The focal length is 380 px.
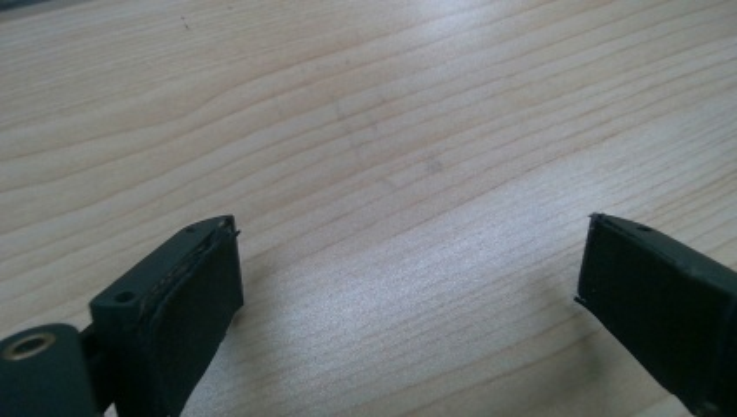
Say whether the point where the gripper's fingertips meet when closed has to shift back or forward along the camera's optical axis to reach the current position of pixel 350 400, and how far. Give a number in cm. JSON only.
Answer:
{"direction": "back", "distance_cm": 1.9}

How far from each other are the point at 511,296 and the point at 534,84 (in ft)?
0.260

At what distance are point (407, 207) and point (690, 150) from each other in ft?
0.316

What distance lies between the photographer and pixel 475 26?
0.150m

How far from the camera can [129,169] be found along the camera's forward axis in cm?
12.5

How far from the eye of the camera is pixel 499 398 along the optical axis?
0.094 m

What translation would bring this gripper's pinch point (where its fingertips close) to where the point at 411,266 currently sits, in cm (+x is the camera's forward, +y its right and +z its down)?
(-0.5, 0.3, 0.9)

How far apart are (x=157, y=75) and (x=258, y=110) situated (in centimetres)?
4.4

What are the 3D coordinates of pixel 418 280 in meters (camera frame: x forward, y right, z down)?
(0.107, 0.014, 0.020)

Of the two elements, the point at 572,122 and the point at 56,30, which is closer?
the point at 572,122

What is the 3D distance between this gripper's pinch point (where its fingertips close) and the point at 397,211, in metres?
0.007

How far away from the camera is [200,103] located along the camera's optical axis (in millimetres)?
136

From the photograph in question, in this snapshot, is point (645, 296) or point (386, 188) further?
point (386, 188)

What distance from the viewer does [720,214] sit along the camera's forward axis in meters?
0.113

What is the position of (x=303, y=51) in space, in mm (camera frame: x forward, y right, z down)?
(145, -25, -61)

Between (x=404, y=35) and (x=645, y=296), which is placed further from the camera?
(x=404, y=35)

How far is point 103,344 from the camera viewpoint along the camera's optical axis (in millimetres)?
56

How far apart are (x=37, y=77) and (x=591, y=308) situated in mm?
202

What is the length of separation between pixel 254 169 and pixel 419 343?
0.074 metres

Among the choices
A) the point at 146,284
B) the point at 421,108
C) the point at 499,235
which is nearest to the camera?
the point at 146,284

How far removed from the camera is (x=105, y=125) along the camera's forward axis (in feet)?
0.434

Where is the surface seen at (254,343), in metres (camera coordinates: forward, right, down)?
(0.101, -0.031, 0.036)

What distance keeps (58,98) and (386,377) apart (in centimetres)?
15.1

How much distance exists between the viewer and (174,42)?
14.8 centimetres

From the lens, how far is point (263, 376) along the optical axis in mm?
97

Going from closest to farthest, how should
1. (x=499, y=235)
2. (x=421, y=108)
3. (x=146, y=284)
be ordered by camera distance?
(x=146, y=284) → (x=499, y=235) → (x=421, y=108)

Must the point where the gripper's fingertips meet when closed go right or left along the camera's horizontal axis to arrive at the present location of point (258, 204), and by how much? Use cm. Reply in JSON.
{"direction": "left", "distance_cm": 4.4}
